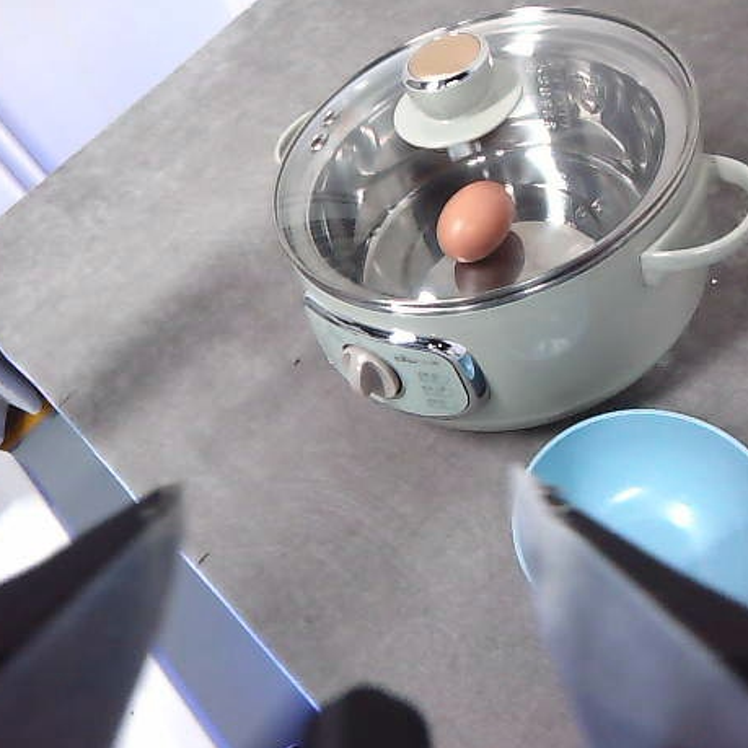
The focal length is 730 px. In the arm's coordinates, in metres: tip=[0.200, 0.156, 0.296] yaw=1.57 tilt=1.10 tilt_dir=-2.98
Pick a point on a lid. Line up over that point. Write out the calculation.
Lid: pixel (448, 75)
Spot straight below the gripper: below the image
Error right in the image ≈ 0.023 m
Error up in the image ≈ 0.281 m
Image right, in the arm's axes = (cos(yaw), sin(yaw)) = (cos(1.57), sin(1.57)) = (0.001, 1.000)
Image up, in the arm's axes = (-sin(yaw), cos(yaw)) = (-1.000, 0.001)
Move = error right × image right + error up × image up = 0.023 × (0.001, 1.000) + 0.281 × (-1.000, 0.001) = (-0.281, 0.023) m
Target = tip + move = (0.200, 0.156) + (-0.281, 0.023) = (-0.081, 0.179) m
Length of the move = √((-0.281)² + 0.023²) = 0.282 m
Lined up to begin with (within 0.02 m)? 0.282 ≥ 0.02, so no
